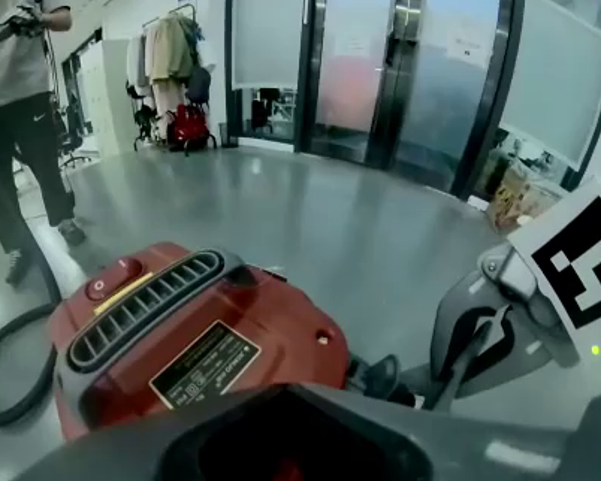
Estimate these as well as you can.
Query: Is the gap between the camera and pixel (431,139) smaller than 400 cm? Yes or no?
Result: Yes.
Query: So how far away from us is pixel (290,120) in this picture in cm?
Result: 216 cm.
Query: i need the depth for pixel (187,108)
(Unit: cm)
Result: 192 cm.
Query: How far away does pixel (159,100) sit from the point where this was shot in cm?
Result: 183 cm.
